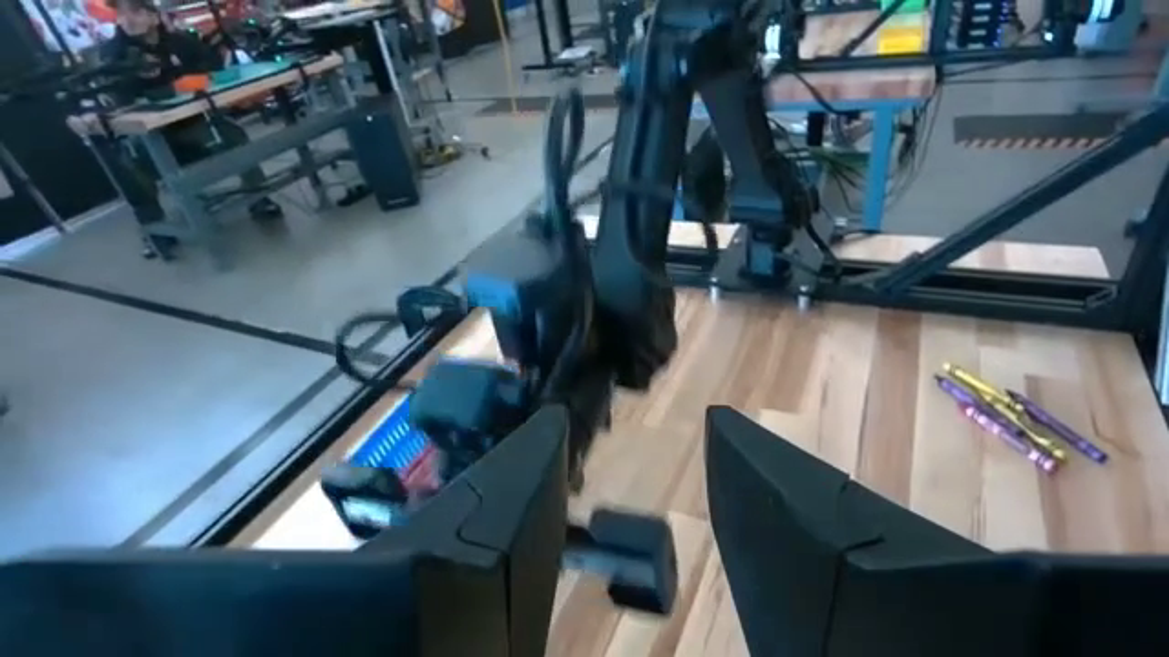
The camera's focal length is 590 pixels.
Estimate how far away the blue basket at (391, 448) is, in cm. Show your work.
Actual span ≈ 5.1 cm
Opposite edges: (377, 427), (415, 462)
Span in pixels = √((415 − 377)² + (462 − 427)²) = 52 px
Depth = focal length × actual span / span in pixels = 590 × 5.1 / 52 = 57.9 cm
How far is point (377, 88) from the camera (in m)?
4.327
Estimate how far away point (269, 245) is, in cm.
350.2
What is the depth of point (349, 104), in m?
3.670
